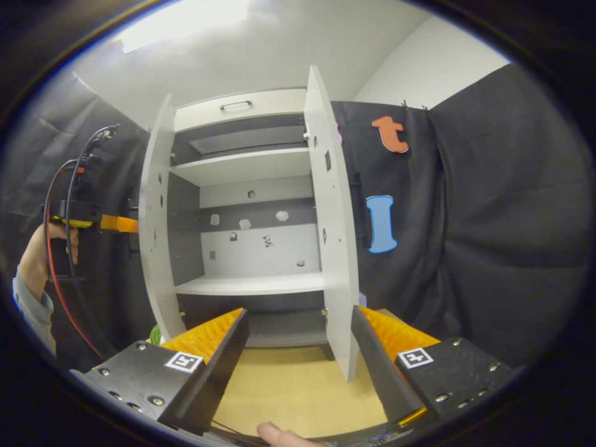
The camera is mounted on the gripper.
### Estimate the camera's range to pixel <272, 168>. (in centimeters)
About 69.0 centimeters.

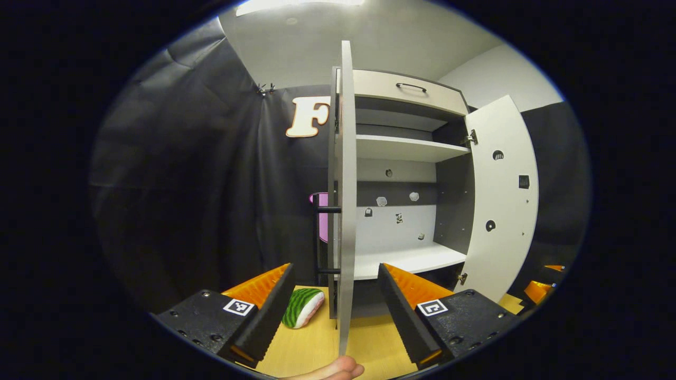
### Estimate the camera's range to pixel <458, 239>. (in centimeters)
About 51.9 centimeters.

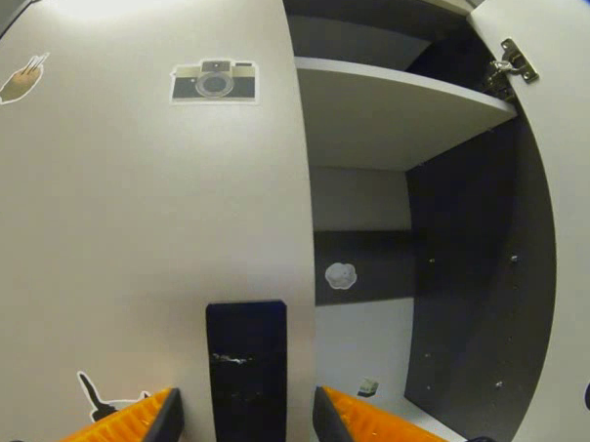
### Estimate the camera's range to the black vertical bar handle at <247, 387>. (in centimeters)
About 10.2 centimeters.

